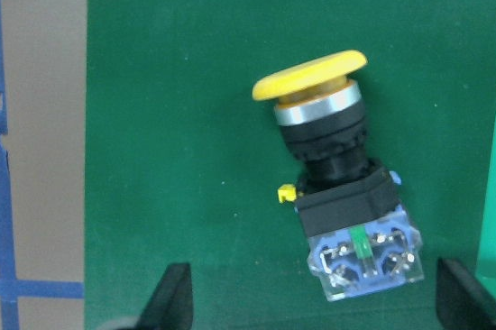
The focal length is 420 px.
Please report the distance between the fingertips and the yellow button at (x=326, y=68). [m] Digits only.
0.078
